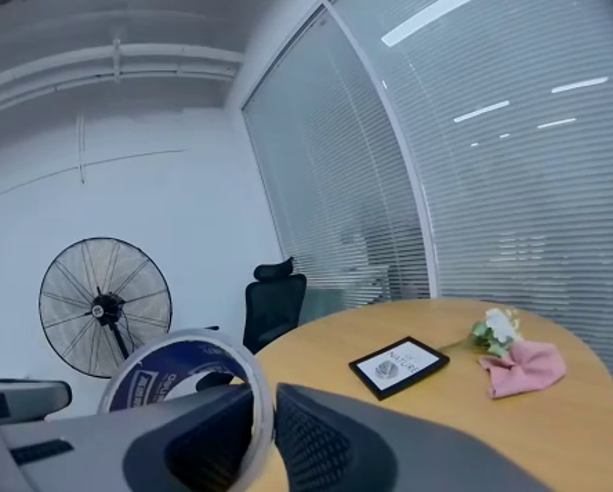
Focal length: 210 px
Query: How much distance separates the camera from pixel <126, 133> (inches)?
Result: Estimated at 48.5 inches.
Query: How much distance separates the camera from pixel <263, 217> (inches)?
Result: Estimated at 64.9 inches.
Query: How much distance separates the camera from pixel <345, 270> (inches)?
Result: Estimated at 48.3 inches.
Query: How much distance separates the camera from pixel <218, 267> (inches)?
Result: Estimated at 58.0 inches.
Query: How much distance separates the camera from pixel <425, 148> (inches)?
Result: Estimated at 31.2 inches.
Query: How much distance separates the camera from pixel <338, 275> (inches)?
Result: Estimated at 50.1 inches.
